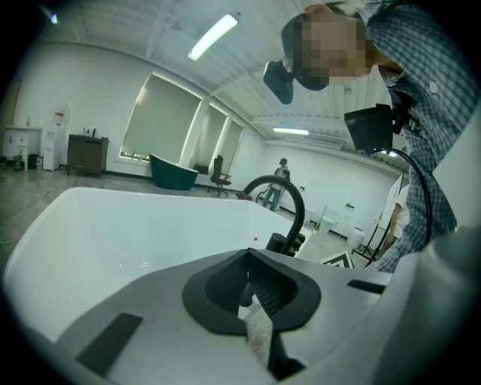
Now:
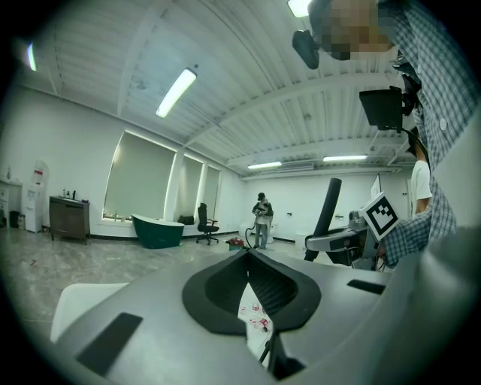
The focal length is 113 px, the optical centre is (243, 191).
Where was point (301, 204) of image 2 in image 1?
[318, 182]
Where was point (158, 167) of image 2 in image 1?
[181, 112]
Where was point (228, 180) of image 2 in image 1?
[250, 139]
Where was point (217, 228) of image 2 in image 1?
[229, 183]
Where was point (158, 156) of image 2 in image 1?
[183, 101]
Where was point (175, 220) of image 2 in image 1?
[190, 167]
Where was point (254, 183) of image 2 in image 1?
[275, 148]
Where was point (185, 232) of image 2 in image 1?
[197, 180]
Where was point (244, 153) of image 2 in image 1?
[272, 113]
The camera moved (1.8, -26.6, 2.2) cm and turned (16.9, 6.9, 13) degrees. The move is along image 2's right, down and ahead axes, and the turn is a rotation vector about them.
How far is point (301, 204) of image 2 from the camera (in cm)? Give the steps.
In image 1: (318, 182)
Lens distortion: too large to triangulate
Estimated depth ≈ 431.3 cm
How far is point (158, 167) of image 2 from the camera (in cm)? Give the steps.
In image 1: (181, 112)
Lens distortion: too large to triangulate
Estimated depth ≈ 290.6 cm
